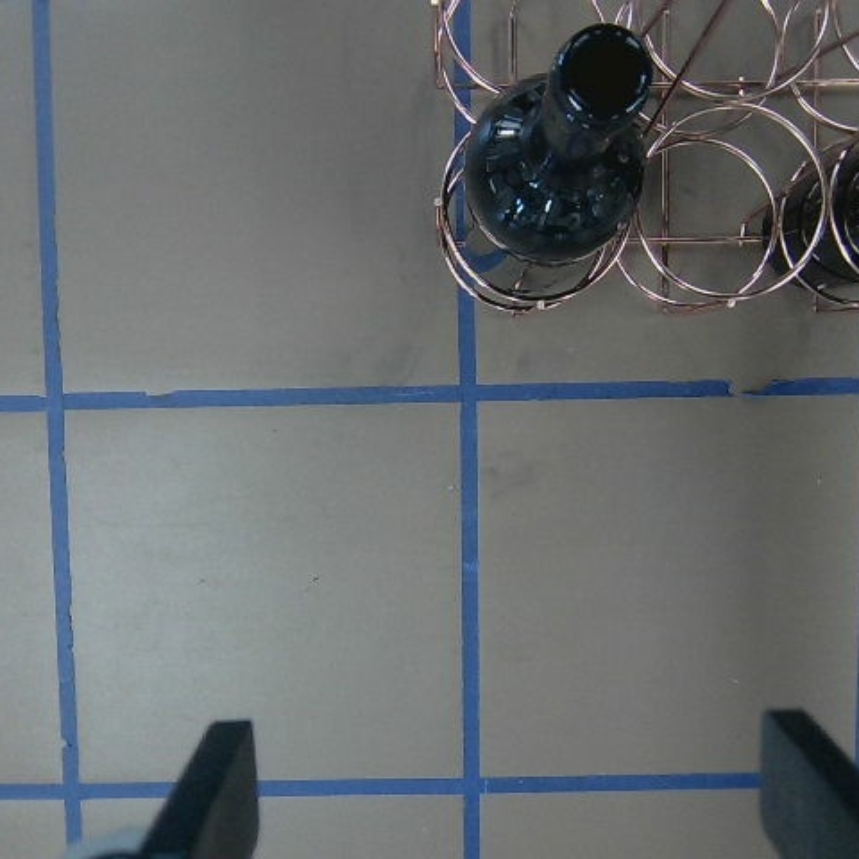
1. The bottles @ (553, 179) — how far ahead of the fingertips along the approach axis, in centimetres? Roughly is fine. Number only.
15
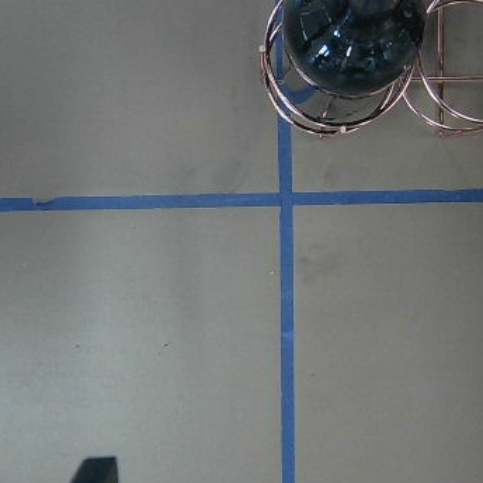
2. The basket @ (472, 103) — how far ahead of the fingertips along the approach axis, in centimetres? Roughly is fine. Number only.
33
